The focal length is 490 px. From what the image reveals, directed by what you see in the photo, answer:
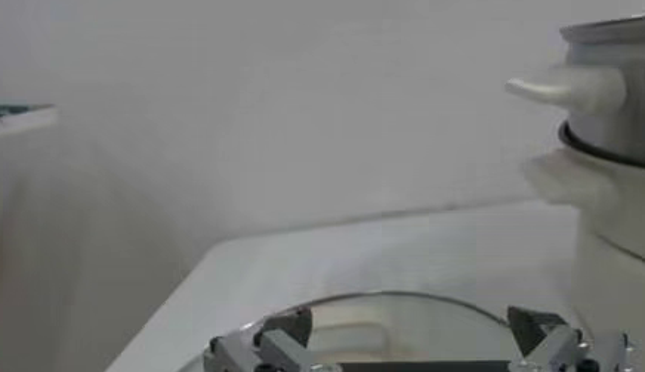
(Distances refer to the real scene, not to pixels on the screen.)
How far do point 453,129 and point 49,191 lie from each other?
1.924 feet

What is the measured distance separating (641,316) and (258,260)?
454 mm

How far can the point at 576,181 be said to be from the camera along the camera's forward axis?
274 millimetres

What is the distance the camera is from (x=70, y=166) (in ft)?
2.431

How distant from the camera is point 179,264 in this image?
2.492ft

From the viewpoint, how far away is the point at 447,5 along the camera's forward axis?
59.3 cm

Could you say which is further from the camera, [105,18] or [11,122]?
[105,18]

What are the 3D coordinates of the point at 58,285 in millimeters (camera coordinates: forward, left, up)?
(805, 408, -155)

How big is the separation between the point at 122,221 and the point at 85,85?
19.6 centimetres

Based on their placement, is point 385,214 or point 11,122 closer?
point 11,122

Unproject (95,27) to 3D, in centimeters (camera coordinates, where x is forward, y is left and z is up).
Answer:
(67.8, 29.1, 20.4)

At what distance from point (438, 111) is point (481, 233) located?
17.3 cm

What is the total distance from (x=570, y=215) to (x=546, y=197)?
30.9 centimetres

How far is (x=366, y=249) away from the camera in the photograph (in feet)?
1.936

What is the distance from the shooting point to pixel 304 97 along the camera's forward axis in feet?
2.154

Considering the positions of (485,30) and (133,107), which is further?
(133,107)

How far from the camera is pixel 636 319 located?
26.1 cm

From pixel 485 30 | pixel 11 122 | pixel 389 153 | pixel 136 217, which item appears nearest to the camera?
pixel 11 122

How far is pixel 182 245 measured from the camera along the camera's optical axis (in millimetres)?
750

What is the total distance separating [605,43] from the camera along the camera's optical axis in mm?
258

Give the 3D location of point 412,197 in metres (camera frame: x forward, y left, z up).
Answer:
(0.669, -0.125, -0.016)

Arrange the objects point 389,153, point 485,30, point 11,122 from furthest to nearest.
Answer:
point 389,153 > point 485,30 > point 11,122

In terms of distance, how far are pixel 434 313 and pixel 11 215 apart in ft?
2.202
